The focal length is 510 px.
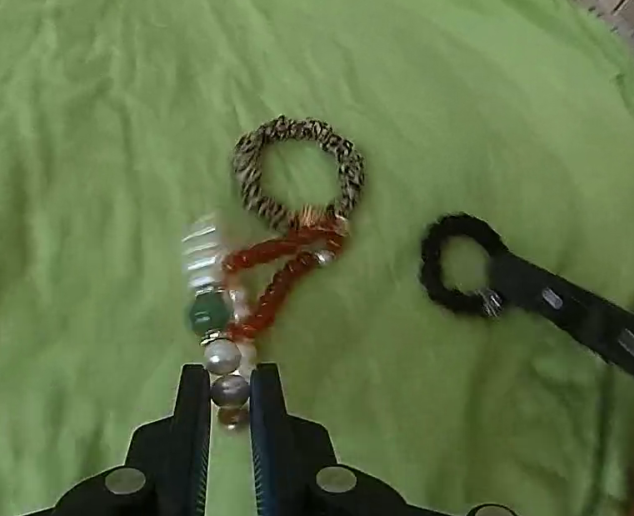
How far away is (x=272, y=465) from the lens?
8.2 cm

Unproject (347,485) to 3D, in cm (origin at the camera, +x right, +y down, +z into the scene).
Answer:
(0.6, 3.5, 7.5)

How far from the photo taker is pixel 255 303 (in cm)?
18.6

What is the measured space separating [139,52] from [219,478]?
193 millimetres

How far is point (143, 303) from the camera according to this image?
0.167 metres

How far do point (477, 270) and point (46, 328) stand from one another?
0.190m

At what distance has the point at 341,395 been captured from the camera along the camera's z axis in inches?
7.19

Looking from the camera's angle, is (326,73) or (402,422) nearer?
(402,422)

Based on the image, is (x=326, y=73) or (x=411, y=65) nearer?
(x=326, y=73)

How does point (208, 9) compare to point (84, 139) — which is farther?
point (208, 9)

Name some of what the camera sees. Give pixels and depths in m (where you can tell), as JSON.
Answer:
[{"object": "leopard scrunchie", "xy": [298, 174], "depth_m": 0.226}, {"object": "red bead strand", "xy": [282, 278]}, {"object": "pearl bracelet", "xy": [223, 353]}]

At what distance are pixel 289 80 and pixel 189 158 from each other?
82 millimetres

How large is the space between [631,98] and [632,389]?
0.331 m

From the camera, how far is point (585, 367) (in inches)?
9.47

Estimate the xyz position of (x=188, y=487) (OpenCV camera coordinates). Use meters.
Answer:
(-0.019, 0.037, 0.074)

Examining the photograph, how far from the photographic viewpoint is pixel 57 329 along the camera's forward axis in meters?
0.148

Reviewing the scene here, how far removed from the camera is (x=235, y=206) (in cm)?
20.4

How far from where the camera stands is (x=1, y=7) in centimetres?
19.7
